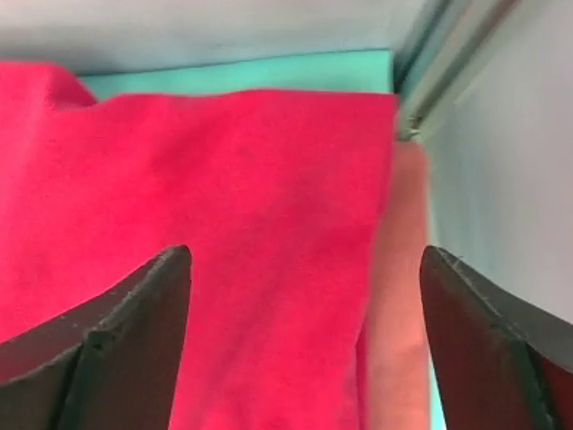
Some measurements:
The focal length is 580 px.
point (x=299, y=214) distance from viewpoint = 24 cm
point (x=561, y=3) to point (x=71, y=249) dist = 20 cm
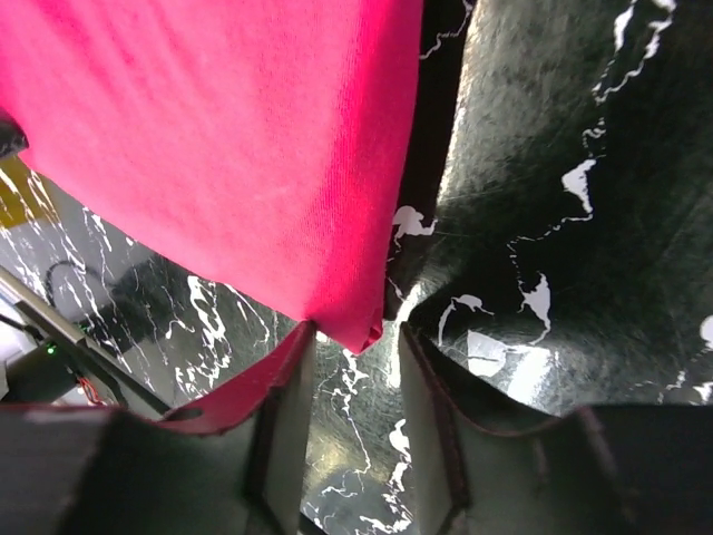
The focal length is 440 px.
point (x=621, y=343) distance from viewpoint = 11 cm
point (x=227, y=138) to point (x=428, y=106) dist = 6 cm
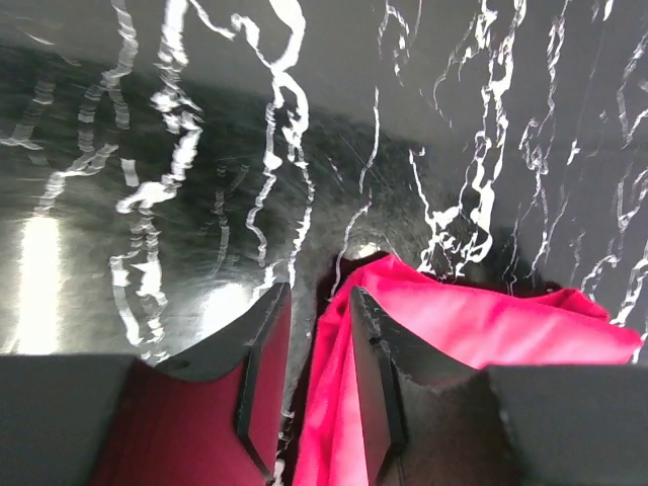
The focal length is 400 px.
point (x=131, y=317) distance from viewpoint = 18 cm
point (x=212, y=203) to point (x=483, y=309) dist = 16 cm
